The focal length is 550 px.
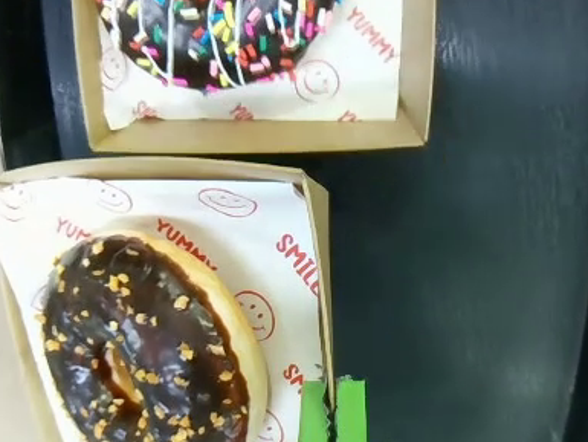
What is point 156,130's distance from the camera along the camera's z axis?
0.217 metres

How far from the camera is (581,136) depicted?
21.4cm

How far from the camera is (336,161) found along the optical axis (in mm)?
234

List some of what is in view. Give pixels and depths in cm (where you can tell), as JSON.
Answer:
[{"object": "paper-lined box", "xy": [298, 243], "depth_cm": 14.7}, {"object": "chocolate donut", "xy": [148, 351]}]

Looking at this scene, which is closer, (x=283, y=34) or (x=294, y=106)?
(x=283, y=34)

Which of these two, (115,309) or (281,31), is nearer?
(115,309)

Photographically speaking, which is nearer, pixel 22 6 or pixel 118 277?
pixel 118 277

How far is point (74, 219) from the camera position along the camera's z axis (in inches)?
6.29

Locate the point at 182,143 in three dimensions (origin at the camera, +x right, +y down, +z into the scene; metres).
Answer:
(-0.043, -0.030, 0.210)

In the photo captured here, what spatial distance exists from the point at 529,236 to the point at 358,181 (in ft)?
0.267

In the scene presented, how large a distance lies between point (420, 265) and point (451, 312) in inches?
1.15

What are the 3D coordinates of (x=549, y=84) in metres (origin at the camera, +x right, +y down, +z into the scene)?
(0.105, -0.058, 0.210)

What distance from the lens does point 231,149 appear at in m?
0.206

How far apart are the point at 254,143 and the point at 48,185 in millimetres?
78

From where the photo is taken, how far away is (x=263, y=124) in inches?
8.47

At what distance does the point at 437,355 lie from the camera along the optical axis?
0.854 ft

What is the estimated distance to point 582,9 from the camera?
0.197 metres

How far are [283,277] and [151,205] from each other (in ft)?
0.137
